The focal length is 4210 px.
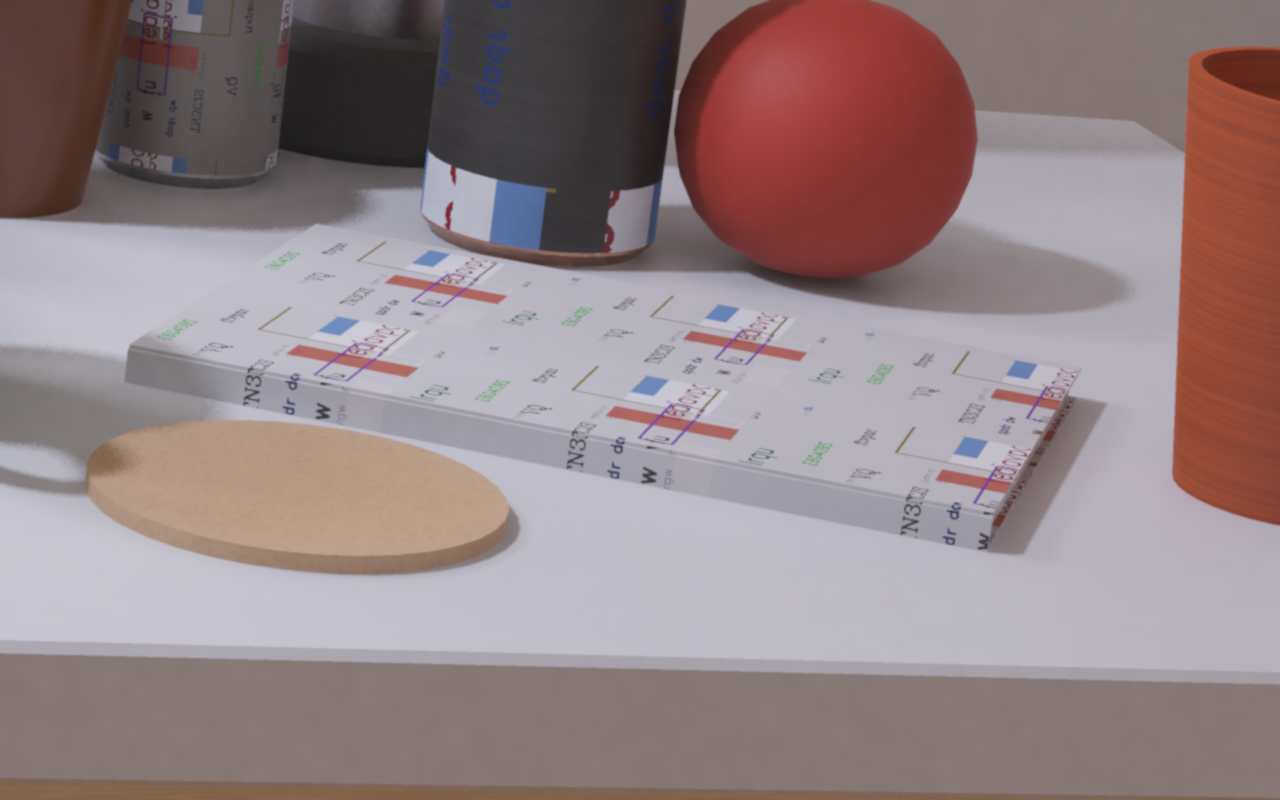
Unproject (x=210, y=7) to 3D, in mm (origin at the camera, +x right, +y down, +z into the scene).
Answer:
(-119, -109, 1163)

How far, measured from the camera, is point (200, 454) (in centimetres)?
93.3

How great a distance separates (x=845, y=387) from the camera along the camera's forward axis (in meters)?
1.035

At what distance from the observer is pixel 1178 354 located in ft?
3.340

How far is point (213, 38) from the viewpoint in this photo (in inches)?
45.91

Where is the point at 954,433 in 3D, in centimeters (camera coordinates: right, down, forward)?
(7.5, 0.8, 100.8)

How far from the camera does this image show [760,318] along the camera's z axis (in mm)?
1089

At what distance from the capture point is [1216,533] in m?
0.989

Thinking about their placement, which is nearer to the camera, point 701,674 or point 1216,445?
point 701,674

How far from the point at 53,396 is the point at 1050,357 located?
28.8cm

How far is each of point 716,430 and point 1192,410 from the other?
118 millimetres

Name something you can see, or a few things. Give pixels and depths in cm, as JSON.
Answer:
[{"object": "coaster", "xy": [296, 496], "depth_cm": 91.3}]

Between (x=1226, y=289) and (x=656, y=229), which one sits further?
(x=656, y=229)

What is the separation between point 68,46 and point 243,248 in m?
0.071

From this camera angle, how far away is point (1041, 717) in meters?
0.882

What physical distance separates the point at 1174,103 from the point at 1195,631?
4112 mm

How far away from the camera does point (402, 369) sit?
100.0cm

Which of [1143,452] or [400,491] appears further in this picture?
[1143,452]
